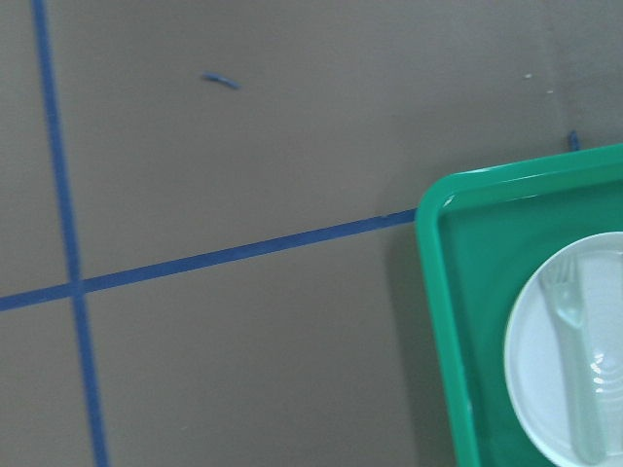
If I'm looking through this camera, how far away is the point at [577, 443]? 34.1cm
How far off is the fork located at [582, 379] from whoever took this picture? 34.9cm
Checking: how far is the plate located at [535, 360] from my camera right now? 35.0cm
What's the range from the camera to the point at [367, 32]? 38.7cm
